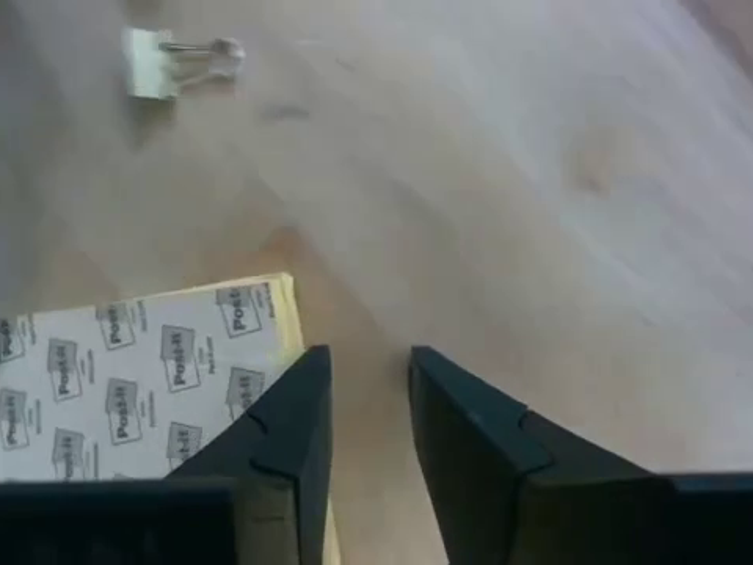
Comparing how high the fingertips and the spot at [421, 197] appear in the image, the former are lower.
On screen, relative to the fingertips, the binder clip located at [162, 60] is higher.
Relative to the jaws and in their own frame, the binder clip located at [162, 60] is 5.1 cm left, 6.2 cm up and 3.5 cm forward.
